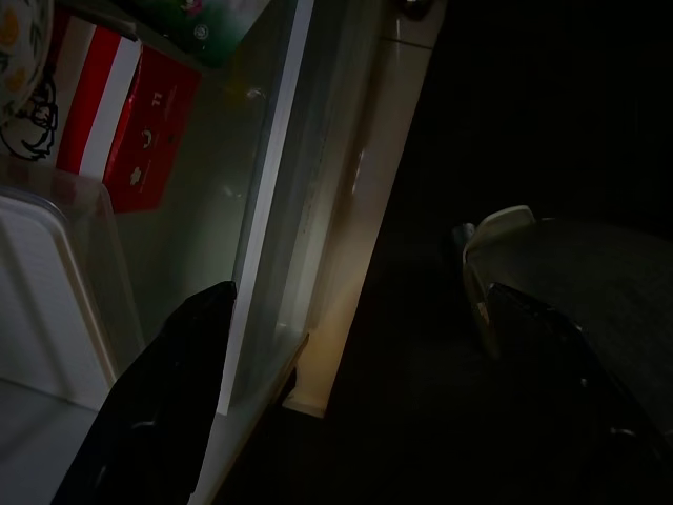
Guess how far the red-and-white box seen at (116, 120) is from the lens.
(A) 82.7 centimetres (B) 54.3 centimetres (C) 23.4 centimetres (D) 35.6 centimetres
(C)
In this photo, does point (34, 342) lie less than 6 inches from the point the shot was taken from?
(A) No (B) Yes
(A)
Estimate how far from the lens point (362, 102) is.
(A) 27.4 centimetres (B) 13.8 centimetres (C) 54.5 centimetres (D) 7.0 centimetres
(C)
